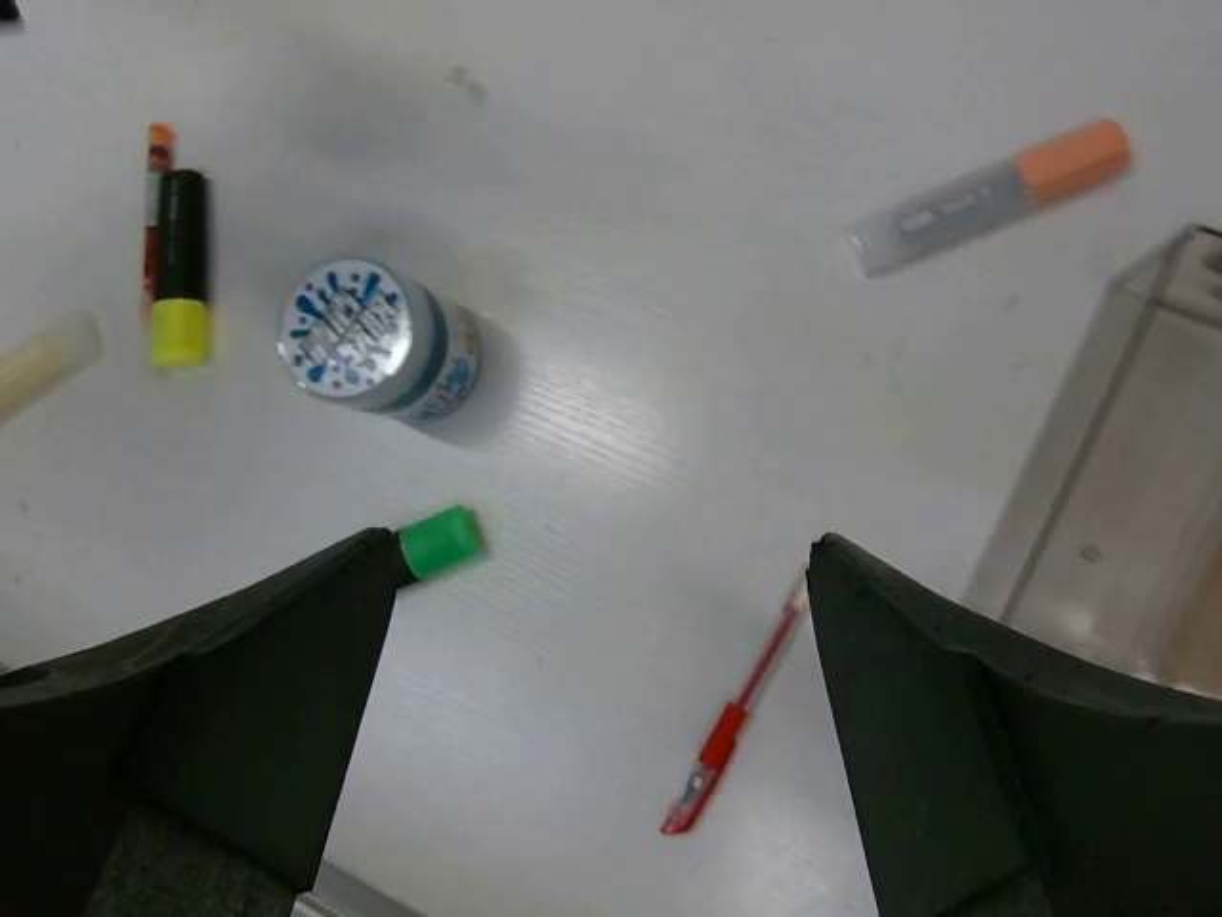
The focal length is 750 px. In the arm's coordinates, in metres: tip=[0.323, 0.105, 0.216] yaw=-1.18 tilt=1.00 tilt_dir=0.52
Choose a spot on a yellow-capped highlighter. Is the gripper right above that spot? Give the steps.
Yellow-capped highlighter: pixel (180, 325)
Spot straight below the gripper: (704, 543)
Gap right in the picture ≈ -0.269 m
Gap up in the picture ≈ 0.110 m
Picture right, in the arm's axes = (cos(yaw), sin(yaw)) = (cos(-1.18), sin(-1.18)) = (0.381, -0.925)
Picture up, in the arm's axes = (-sin(yaw), cos(yaw)) = (0.925, 0.381)
Move = gap right × picture right + gap up × picture up = -0.269 × (0.381, -0.925) + 0.110 × (0.925, 0.381) = (-0.001, 0.291) m
Target = tip + move = (0.323, 0.105) + (-0.001, 0.291) = (0.322, 0.396) m
Length of the move = √((-0.001)² + 0.291²) = 0.291 m
Lined up (within 0.02 m)? 0.291 ≥ 0.02, so no
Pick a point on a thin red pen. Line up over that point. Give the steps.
Thin red pen: pixel (722, 740)
Spot straight below the gripper: (704, 543)
Gap right in the picture ≈ 0.009 m
Gap up in the picture ≈ -0.087 m
Picture right, in the arm's axes = (cos(yaw), sin(yaw)) = (cos(-1.18), sin(-1.18)) = (0.381, -0.925)
Picture up, in the arm's axes = (-sin(yaw), cos(yaw)) = (0.925, 0.381)
Move = gap right × picture right + gap up × picture up = 0.009 × (0.381, -0.925) + (-0.087) × (0.925, 0.381) = (-0.077, -0.041) m
Target = tip + move = (0.323, 0.105) + (-0.077, -0.041) = (0.246, 0.064) m
Length of the move = √((-0.077)² + (-0.041)²) = 0.087 m
Lined up before moving (within 0.02 m)? 0.087 ≥ 0.02, so no
